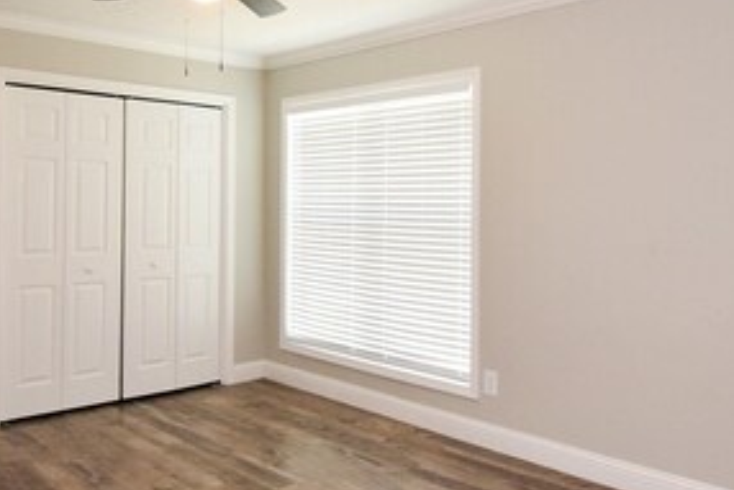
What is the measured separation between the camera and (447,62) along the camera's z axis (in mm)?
4431

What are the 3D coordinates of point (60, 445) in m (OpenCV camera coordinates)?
(-1.76, 1.14, 4.29)

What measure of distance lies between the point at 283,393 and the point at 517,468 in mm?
2040

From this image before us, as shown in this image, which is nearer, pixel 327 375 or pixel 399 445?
pixel 399 445

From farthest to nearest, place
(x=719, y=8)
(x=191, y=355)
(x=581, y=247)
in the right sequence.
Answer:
(x=191, y=355)
(x=581, y=247)
(x=719, y=8)

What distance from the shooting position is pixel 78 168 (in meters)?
4.81

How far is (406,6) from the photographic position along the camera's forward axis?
4.14 meters

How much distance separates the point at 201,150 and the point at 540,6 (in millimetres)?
2732

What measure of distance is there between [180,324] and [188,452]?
142 cm

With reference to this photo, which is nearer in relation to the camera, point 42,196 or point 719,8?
point 719,8

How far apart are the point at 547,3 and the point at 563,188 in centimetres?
99

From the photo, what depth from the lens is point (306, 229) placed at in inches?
219

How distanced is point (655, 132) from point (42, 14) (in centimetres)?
359

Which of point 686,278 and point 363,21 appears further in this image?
point 363,21

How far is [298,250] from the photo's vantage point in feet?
18.5

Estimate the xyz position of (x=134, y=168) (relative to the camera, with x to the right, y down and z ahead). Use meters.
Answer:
(-1.62, -0.55, 5.09)

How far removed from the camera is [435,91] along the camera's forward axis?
14.9 ft

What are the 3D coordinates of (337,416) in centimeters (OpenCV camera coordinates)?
(-19, 111, 490)

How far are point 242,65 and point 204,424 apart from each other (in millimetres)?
2697

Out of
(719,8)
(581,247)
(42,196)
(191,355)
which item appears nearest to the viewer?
(719,8)

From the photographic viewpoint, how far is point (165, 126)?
5243mm

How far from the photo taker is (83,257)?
4.88 m

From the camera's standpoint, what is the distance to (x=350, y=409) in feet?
16.7
